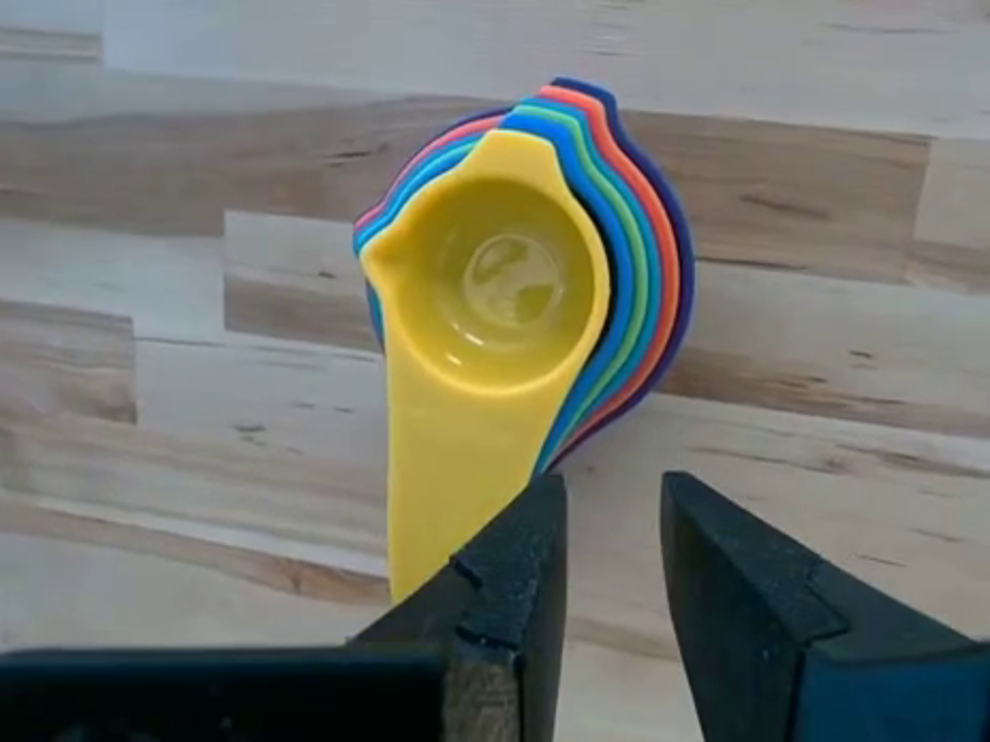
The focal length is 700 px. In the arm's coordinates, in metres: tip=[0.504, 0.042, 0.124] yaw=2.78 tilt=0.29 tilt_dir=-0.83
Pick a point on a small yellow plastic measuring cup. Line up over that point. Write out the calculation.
Small yellow plastic measuring cup: at (486, 261)
Spot straight below the gripper: (683, 354)
Error right in the picture ≈ -0.044 m
Error up in the picture ≈ 0.032 m
Picture right, in the arm's axes = (cos(yaw), sin(yaw)) = (cos(2.78), sin(2.78)) = (-0.935, 0.354)
Picture up, in the arm's axes = (-sin(yaw), cos(yaw)) = (-0.354, -0.935)
Move = error right * picture right + error up * picture up = -0.044 * (-0.935, 0.354) + 0.032 * (-0.354, -0.935) = (0.030, -0.045) m
Target = tip + move = (0.504, 0.042) + (0.030, -0.045) = (0.534, -0.003) m
Length of the move = sqrt(0.030^2 + (-0.045)^2) = 0.054 m
Lined up before moving (within 0.02 m)? 0.054 >= 0.02, so no
